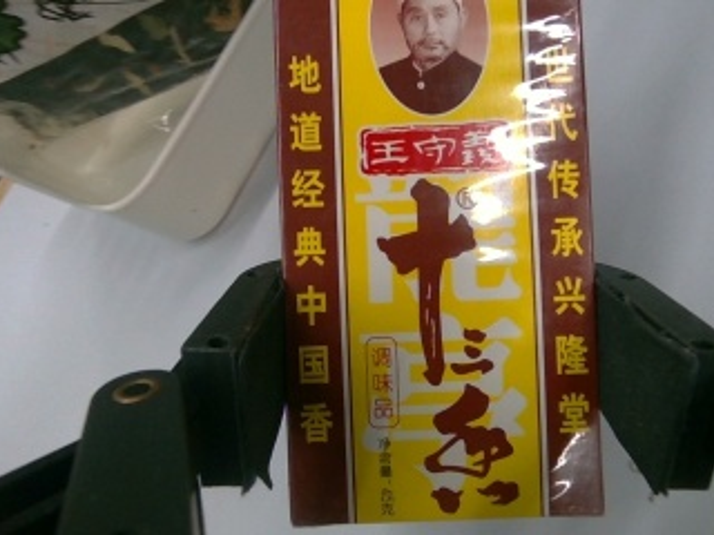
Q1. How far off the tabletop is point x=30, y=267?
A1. It's 0.0 centimetres up.

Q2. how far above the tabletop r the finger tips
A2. I'd estimate 6.1 centimetres.

